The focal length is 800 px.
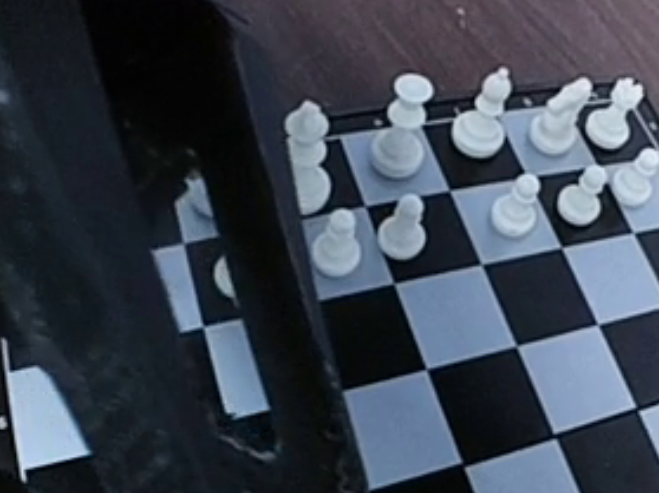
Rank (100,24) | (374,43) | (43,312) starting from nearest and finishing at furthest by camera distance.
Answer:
1. (43,312)
2. (100,24)
3. (374,43)

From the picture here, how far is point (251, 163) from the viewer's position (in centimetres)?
11.8

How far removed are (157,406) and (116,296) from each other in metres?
0.011

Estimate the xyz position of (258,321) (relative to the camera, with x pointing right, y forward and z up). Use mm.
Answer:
(-10, 117, -11)

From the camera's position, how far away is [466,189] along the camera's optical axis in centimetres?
28.5

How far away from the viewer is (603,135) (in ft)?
0.985

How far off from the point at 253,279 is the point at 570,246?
185 mm

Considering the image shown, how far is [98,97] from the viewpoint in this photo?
2.93 inches

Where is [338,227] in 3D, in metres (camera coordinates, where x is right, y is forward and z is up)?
(0.003, 0.246, 0.006)

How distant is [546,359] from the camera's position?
250 mm

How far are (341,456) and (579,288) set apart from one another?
175mm

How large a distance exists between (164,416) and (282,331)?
4.6 cm

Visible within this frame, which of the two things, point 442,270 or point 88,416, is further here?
point 442,270

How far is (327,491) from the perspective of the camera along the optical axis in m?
0.115

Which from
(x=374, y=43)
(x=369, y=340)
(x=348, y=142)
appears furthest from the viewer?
(x=374, y=43)

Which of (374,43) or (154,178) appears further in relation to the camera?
(374,43)

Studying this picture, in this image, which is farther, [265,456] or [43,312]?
[265,456]

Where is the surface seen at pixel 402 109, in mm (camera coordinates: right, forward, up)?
(24, 263, 45)

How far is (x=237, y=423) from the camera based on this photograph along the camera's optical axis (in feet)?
0.751

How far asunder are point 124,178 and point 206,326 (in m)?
0.176

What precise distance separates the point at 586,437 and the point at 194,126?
0.173 meters

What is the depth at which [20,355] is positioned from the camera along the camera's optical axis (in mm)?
237

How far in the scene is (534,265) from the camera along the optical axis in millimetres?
270
